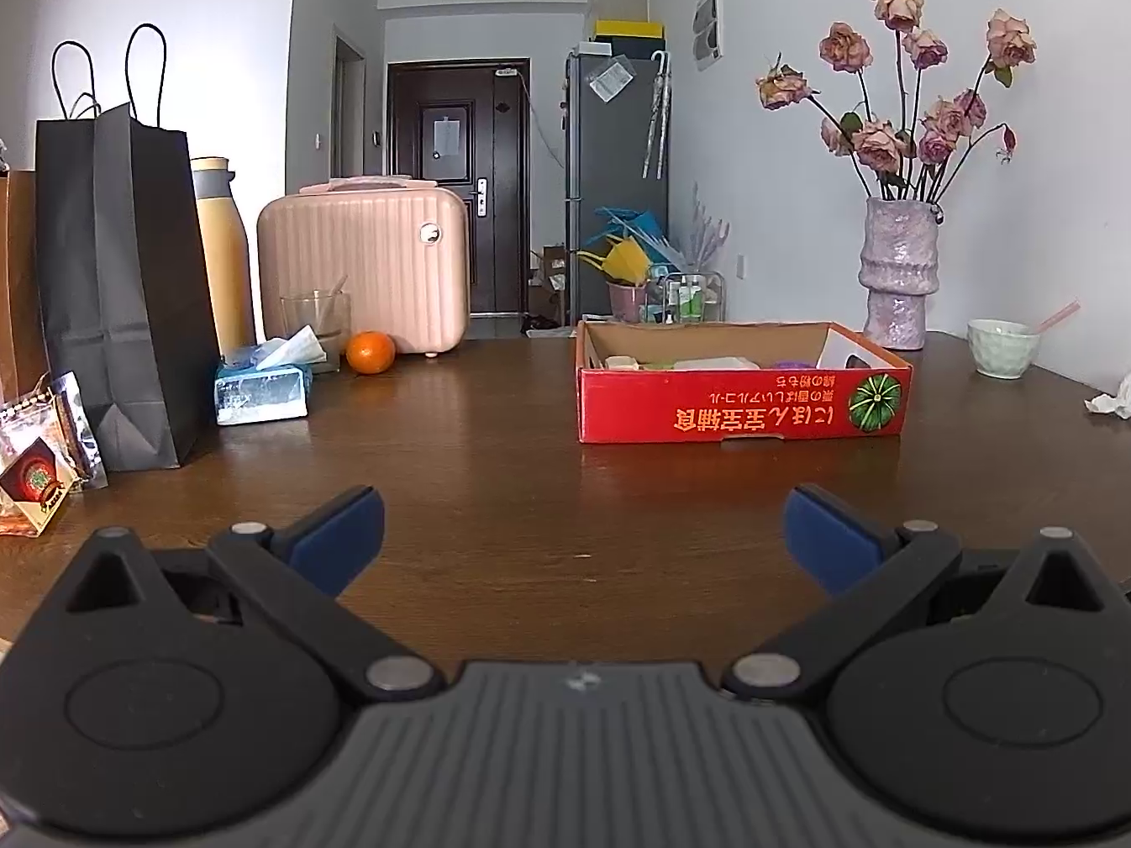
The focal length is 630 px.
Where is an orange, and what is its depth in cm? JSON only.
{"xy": [370, 352], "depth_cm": 75.8}
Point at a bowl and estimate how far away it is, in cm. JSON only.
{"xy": [1004, 348], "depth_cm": 72.0}
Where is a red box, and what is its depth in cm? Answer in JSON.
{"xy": [746, 409], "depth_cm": 55.2}
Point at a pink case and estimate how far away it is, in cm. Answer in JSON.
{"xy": [364, 266], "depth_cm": 81.1}
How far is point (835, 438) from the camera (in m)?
0.559
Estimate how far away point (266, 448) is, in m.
0.524
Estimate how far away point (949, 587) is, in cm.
8.0
